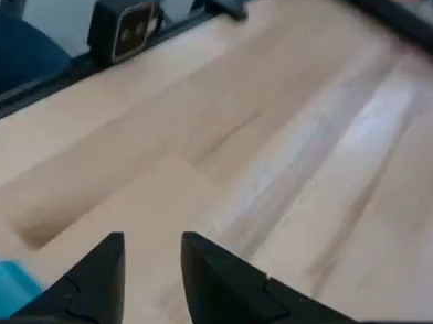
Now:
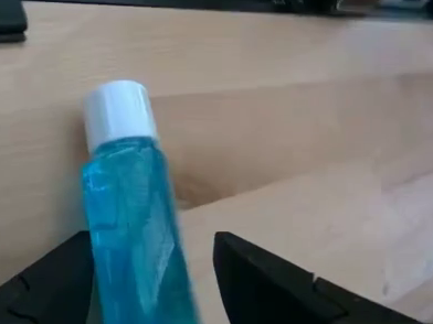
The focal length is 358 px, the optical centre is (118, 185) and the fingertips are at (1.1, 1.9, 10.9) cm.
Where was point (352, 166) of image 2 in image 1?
[165, 162]
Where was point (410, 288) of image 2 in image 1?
[232, 220]
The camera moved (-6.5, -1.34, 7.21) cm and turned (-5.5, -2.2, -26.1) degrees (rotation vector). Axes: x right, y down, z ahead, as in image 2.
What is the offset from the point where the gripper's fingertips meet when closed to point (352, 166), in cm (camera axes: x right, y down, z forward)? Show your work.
Match in image 1: (165, 162)
Lens distortion: small
Without the rotation = (165, 162) rotated by (5.5, 2.2, 26.1) degrees = (192, 155)
Parallax in x = 192 - 352 = -160 px
Pixels from centre = 192 - 118 = 74 px
Depth = (focal length × move right - pixels from centre × move ahead) / parallax = (358 × (-6.5) - 74 × 7.21) / (-160) = (-2327 - 533.54) / (-160) = -2860.54 / (-160) = 17.9 cm
Right of the camera ≈ 11.9 cm
Down from the camera ≈ -0.9 cm
From the fingertips = (right, down, depth) - fingertips = (11.9, -0.9, 17.9) - (1.1, 1.9, 10.9) = (10.8, -2.8, 7.0) cm
Would closing now pinch that exact spot? no
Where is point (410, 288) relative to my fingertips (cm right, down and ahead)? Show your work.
Match in image 1: (232, 220)
Lens distortion: small
Without the rotation = (232, 220) rotated by (5.5, 2.2, 26.1) degrees = (226, 237)
Parallax in x = 226 - 410 = -184 px
Pixels from centre = 226 - 118 = 108 px
Depth = (focal length × move right - pixels from centre × move ahead) / parallax = (358 × (-6.5) - 108 × 7.21) / (-184) = (-2327 - 778.68) / (-184) = -3105.68 / (-184) = 16.9 cm
Right of the camera ≈ 14.0 cm
Down from the camera ≈ 4.9 cm
From the fingertips = (right, down, depth) - fingertips = (14.0, 4.9, 16.9) - (1.1, 1.9, 10.9) = (12.9, 3.0, 6.0) cm
Would closing now pinch that exact spot? no
